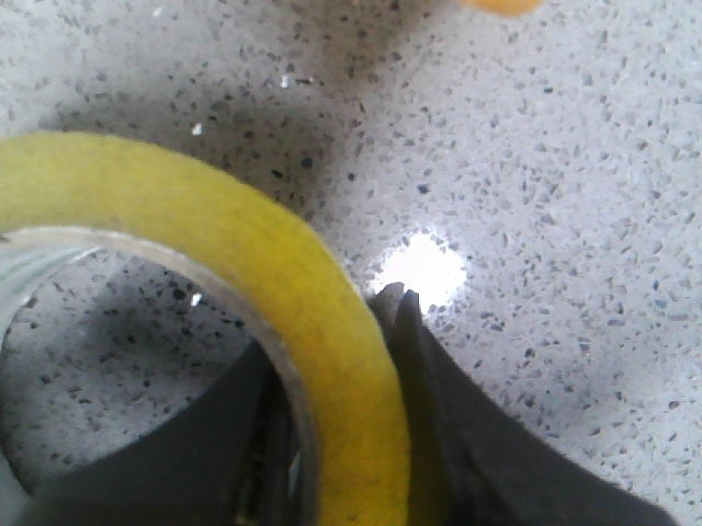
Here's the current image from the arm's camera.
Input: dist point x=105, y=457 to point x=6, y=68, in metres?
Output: Best guess: 0.106 m.
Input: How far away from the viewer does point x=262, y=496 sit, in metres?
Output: 0.080 m or so.
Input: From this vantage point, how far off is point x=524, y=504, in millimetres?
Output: Approximately 60 mm.
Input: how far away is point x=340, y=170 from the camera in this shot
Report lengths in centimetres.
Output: The camera is 13.3 cm from point x=340, y=170.
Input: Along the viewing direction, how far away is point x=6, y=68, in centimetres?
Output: Roughly 13.0 cm.
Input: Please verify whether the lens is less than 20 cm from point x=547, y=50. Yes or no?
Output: yes
